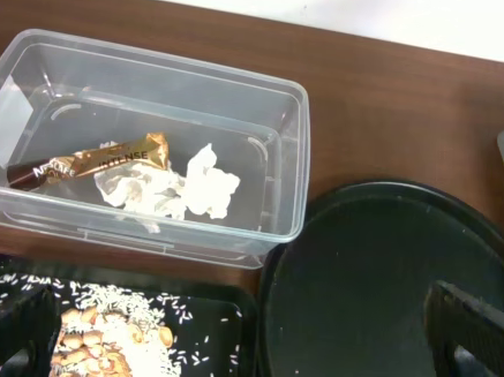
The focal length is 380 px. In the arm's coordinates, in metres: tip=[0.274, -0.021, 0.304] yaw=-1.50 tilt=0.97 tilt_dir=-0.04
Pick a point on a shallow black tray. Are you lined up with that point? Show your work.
Shallow black tray: at (219, 307)
Going straight down, the gripper lands at: (189, 357)
Offset right in the picture ~ 0.027 m
Offset up in the picture ~ 0.048 m
Picture right, in the arm's axes = (cos(yaw), sin(yaw)) = (cos(-1.50), sin(-1.50)) = (0.071, -0.997)
Picture up, in the arm's axes = (-sin(yaw), cos(yaw)) = (0.997, 0.071)
Move = offset right * picture right + offset up * picture up = 0.027 * (0.071, -0.997) + 0.048 * (0.997, 0.071) = (0.050, -0.024) m
Target = tip + move = (0.274, -0.021) + (0.050, -0.024) = (0.324, -0.045) m
Distance to move = sqrt(0.050**2 + (-0.024)**2) = 0.055 m
Lined up (within 0.02 m)? 0.055 >= 0.02, so no
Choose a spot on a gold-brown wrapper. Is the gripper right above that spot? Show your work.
Gold-brown wrapper: at (105, 159)
Going straight down, the gripper lands at: (189, 357)
Offset right in the picture ~ -0.107 m
Offset up in the picture ~ 0.191 m
Picture right, in the arm's axes = (cos(yaw), sin(yaw)) = (cos(-1.50), sin(-1.50)) = (0.071, -0.997)
Picture up, in the arm's axes = (-sin(yaw), cos(yaw)) = (0.997, 0.071)
Move = offset right * picture right + offset up * picture up = -0.107 * (0.071, -0.997) + 0.191 * (0.997, 0.071) = (0.183, 0.120) m
Target = tip + move = (0.274, -0.021) + (0.183, 0.120) = (0.457, 0.099) m
Distance to move = sqrt(0.183**2 + 0.120**2) = 0.219 m
Lined up (within 0.02 m)? 0.219 >= 0.02, so no
